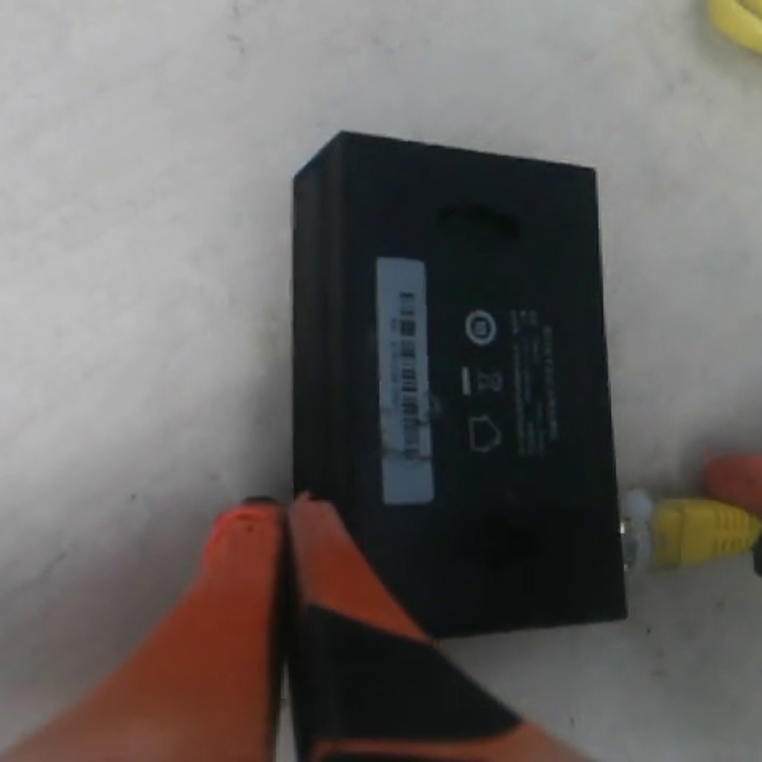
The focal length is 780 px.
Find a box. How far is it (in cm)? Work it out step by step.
Location: (457, 372)
Edge pixels: (440, 146), (463, 635)
Size in the image = sqrt((463 - 440)**2 + (635 - 146)**2) = 490 px
Physical size ~ 8.0 cm
Distance from the camera = focal length * physical size / size in the image = 780 * 8.0 / 490 = 12.7 cm
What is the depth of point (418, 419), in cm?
12.4
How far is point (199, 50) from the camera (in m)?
0.148
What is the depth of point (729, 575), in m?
0.175
